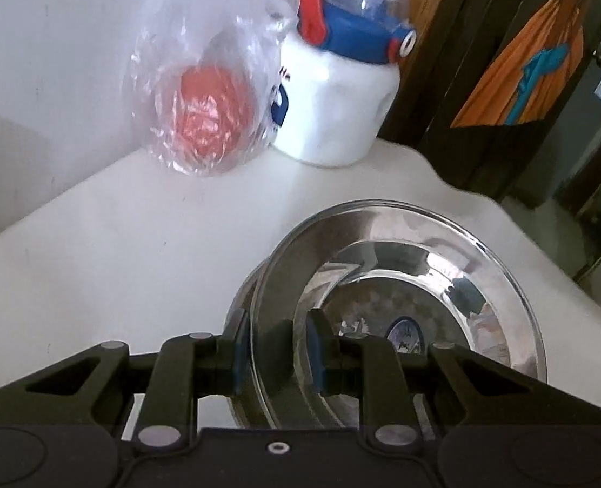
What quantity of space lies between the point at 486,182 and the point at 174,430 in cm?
121.2

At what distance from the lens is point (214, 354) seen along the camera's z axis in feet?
0.337

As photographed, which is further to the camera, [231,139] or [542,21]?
[542,21]

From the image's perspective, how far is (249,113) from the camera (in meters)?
0.283

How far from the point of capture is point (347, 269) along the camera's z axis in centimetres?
19.0

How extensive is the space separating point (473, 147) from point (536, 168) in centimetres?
102.4

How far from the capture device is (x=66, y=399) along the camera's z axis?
0.214 ft

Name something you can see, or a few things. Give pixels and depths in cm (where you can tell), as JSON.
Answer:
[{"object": "white bottle", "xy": [334, 104], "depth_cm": 29.2}, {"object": "shiny steel plate", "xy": [409, 282], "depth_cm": 20.0}, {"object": "clear plastic bag", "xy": [199, 109]}]

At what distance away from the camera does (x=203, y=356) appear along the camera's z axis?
0.100m

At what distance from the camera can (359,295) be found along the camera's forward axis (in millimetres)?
190

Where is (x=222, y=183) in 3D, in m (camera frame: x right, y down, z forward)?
(-0.057, -0.045, 0.293)

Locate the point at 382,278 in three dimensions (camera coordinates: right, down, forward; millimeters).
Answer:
(40, 17, 196)

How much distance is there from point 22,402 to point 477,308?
19.7cm

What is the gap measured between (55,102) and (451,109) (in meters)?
0.624

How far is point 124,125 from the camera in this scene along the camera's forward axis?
10.41 inches

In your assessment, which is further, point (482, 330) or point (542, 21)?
point (542, 21)

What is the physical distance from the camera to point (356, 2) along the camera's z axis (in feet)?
0.843

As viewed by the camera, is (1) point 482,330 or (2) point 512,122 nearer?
(1) point 482,330
